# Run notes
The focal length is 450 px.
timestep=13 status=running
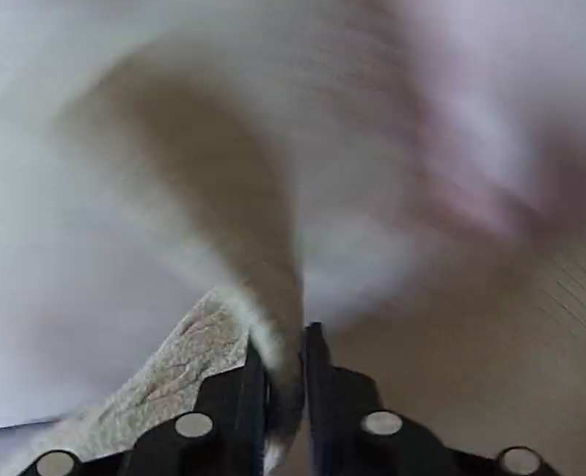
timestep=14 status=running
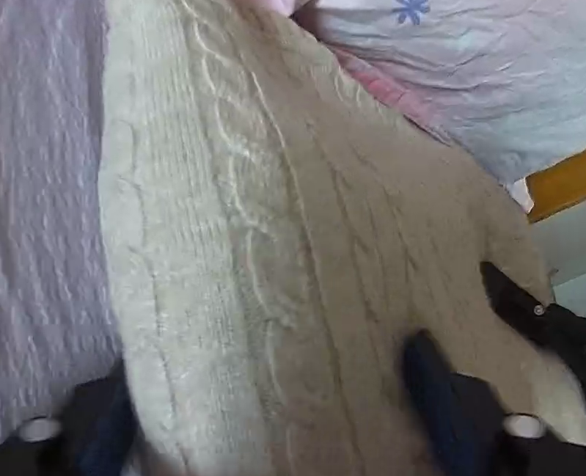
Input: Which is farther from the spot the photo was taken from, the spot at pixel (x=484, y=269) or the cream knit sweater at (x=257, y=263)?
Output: the spot at pixel (x=484, y=269)
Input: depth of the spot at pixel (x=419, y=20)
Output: 0.231 metres
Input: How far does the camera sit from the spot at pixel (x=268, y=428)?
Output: 0.082 metres
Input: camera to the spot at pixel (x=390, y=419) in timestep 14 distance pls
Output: 0.104 metres
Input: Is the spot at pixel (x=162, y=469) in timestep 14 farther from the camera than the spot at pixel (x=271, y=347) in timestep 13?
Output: no
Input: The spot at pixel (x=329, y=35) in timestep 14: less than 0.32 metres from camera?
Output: yes
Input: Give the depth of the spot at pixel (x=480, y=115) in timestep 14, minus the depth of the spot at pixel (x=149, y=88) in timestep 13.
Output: 0.185 metres
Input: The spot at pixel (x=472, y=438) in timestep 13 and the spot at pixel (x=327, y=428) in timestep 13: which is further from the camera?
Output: the spot at pixel (x=472, y=438) in timestep 13
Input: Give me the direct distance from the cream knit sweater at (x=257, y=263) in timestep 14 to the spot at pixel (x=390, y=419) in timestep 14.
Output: 0.051 metres
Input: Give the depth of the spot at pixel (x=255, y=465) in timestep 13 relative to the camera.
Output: 0.074 metres
